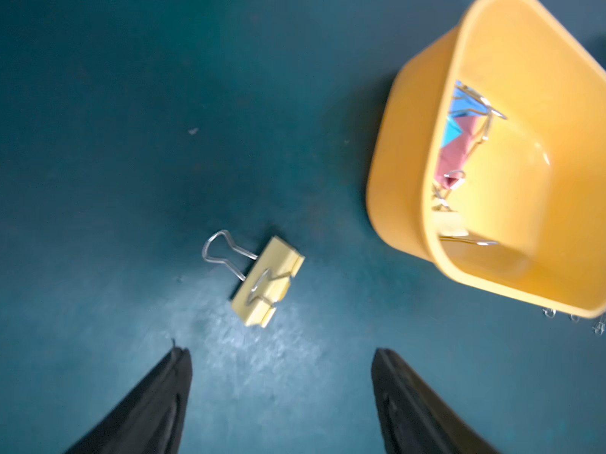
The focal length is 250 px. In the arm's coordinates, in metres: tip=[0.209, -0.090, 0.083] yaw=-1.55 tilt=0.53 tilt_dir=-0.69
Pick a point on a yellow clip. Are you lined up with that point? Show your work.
Yellow clip: at (269, 281)
Going straight down, the gripper lands at: (243, 297)
Gap right in the picture ~ 0.015 m
Gap up in the picture ~ 0.010 m
Picture right, in the arm's axes = (cos(yaw), sin(yaw)) = (cos(-1.55), sin(-1.55)) = (0.021, -1.000)
Picture up, in the arm's axes = (-sin(yaw), cos(yaw)) = (1.000, 0.021)
Move = gap right * picture right + gap up * picture up = 0.015 * (0.021, -1.000) + 0.010 * (1.000, 0.021) = (0.010, -0.015) m
Goal = tip + move = (0.209, -0.090) + (0.010, -0.015) = (0.219, -0.105) m
Distance to move = sqrt(0.010**2 + (-0.015)**2) = 0.018 m
Lined up (within 0.02 m)? 0.018 < 0.02, so yes
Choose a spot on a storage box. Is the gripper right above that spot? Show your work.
Storage box: at (414, 177)
Going straight down, the gripper lands at: (243, 297)
Gap right in the picture ~ 0.083 m
Gap up in the picture ~ 0.068 m
Picture right, in the arm's axes = (cos(yaw), sin(yaw)) = (cos(-1.55), sin(-1.55)) = (0.021, -1.000)
Picture up, in the arm's axes = (-sin(yaw), cos(yaw)) = (1.000, 0.021)
Move = gap right * picture right + gap up * picture up = 0.083 * (0.021, -1.000) + 0.068 * (1.000, 0.021) = (0.070, -0.082) m
Goal = tip + move = (0.209, -0.090) + (0.070, -0.082) = (0.279, -0.172) m
Distance to move = sqrt(0.070**2 + (-0.082)**2) = 0.108 m
Lined up (within 0.02 m)? 0.108 >= 0.02, so no
